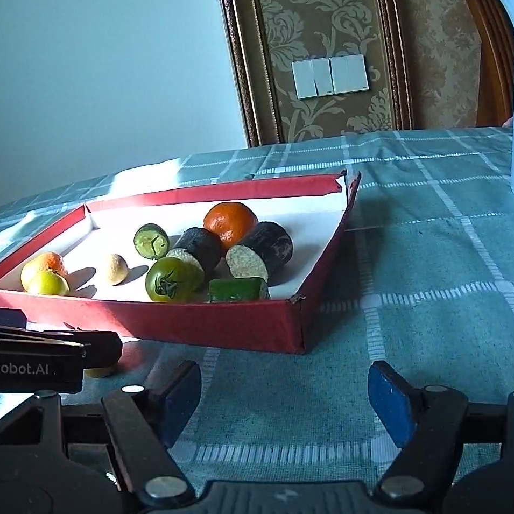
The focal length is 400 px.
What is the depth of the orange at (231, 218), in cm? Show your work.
True size: about 3.1 cm
Edges: (214, 233), (246, 206)
Size in the image = sqrt((246 - 214)^2 + (233 - 206)^2) = 42 px
Distance from the camera = focal length * true size / size in the image = 400 * 3.1 / 42 = 29.5 cm
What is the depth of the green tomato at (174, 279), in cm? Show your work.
True size: about 3.7 cm
Edges: (145, 279), (201, 279)
Size in the image = 201 - 145 = 56 px
Distance from the camera = focal length * true size / size in the image = 400 * 3.7 / 56 = 26.4 cm
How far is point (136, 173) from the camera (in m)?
0.67
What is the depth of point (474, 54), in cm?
90.9
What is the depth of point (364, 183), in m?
0.42
